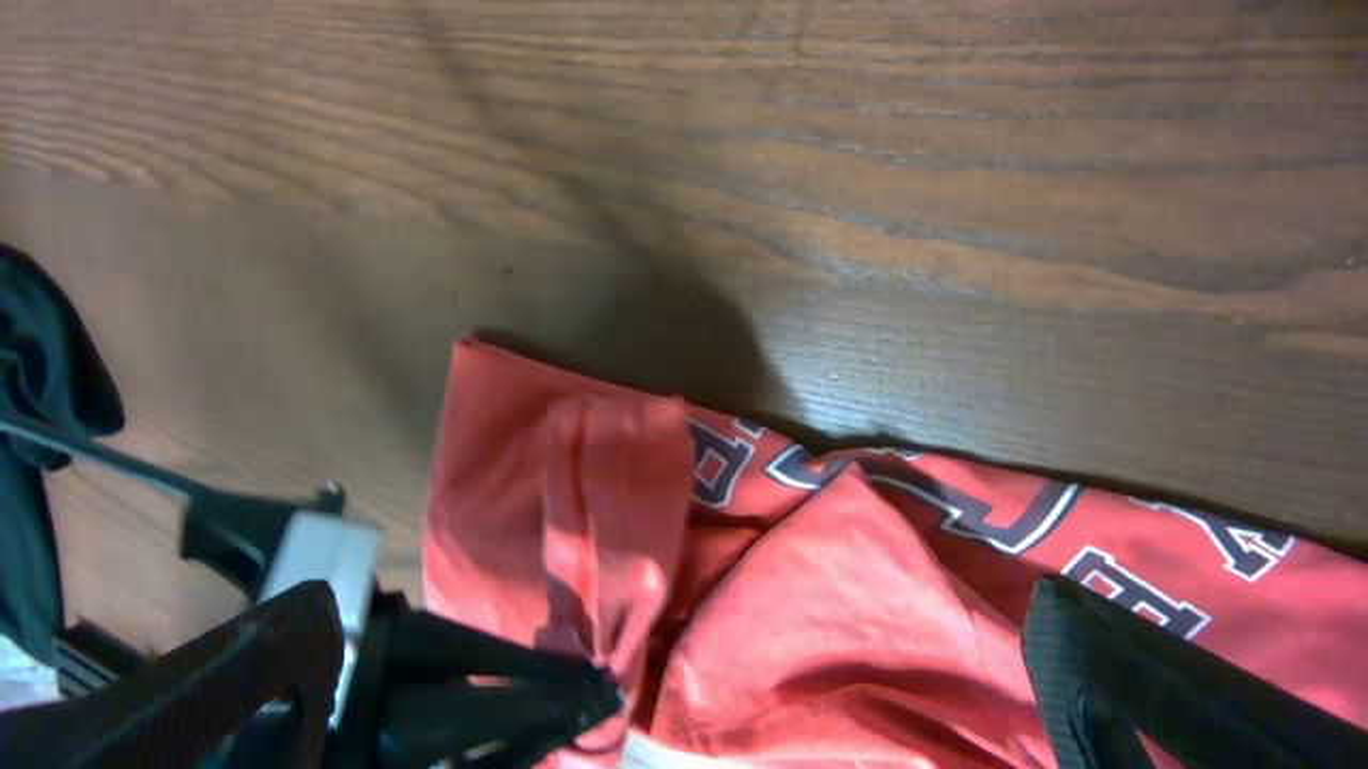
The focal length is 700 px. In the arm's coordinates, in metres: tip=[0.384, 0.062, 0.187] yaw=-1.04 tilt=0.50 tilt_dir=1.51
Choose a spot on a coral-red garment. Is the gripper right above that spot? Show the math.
Coral-red garment: at (843, 565)
Where the gripper would land: (890, 400)
Error right in the image: about -0.010 m
Error up in the image: about -0.059 m
Image right, in the arm's axes = (cos(yaw), sin(yaw)) = (cos(-1.04), sin(-1.04)) = (0.506, -0.862)
Image up, in the arm's axes = (-sin(yaw), cos(yaw)) = (0.862, 0.506)
Move = error right * image right + error up * image up = -0.010 * (0.506, -0.862) + (-0.059) * (0.862, 0.506) = (-0.056, -0.021) m
Goal = tip + move = (0.384, 0.062) + (-0.056, -0.021) = (0.328, 0.041) m
Distance to move = sqrt((-0.056)^2 + (-0.021)^2) = 0.060 m
Lined up (within 0.02 m)? 0.060 >= 0.02, so no
